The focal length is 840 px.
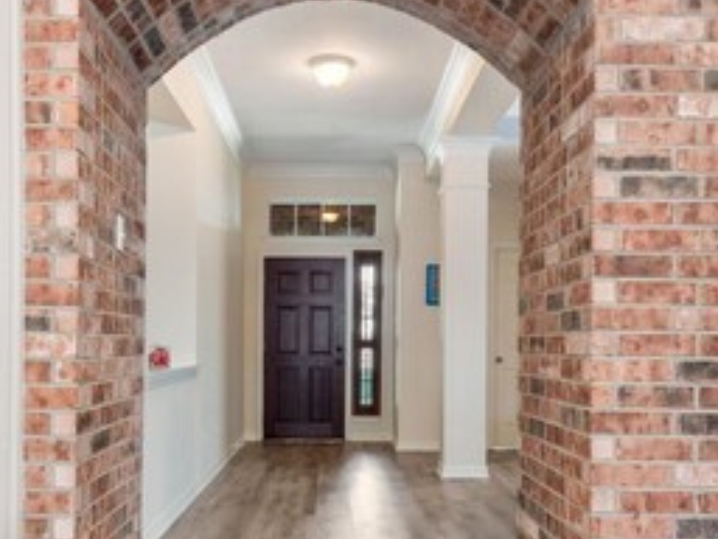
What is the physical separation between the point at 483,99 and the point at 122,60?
2.98 meters

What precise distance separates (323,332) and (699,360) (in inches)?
246

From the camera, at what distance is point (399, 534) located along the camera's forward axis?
165 inches

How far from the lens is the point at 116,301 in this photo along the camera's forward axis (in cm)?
270

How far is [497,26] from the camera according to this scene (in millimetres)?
2909

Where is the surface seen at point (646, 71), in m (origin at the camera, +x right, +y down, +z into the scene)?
(0.78, -0.53, 2.37)

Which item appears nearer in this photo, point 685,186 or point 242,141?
point 685,186

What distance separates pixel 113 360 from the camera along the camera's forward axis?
265 centimetres

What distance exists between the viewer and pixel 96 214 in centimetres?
250

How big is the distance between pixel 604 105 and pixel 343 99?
3766mm

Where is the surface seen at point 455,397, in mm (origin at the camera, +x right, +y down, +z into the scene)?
(717, 973, 6272)

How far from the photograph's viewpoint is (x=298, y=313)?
330 inches

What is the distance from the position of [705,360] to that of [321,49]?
321 cm

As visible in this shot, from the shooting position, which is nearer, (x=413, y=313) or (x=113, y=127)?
(x=113, y=127)

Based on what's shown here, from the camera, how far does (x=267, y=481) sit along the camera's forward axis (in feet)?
19.0

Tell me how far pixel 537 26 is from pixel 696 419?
51.1 inches

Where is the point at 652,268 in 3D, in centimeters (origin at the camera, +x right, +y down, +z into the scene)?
(79, 0, 233)

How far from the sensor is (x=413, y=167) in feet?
25.1

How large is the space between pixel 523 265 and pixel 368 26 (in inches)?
80.2

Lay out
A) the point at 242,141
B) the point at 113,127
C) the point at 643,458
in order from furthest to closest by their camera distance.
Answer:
the point at 242,141 > the point at 113,127 > the point at 643,458

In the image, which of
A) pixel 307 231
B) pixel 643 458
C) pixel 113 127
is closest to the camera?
pixel 643 458

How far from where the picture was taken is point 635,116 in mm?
2363

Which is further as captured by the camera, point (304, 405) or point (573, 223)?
point (304, 405)
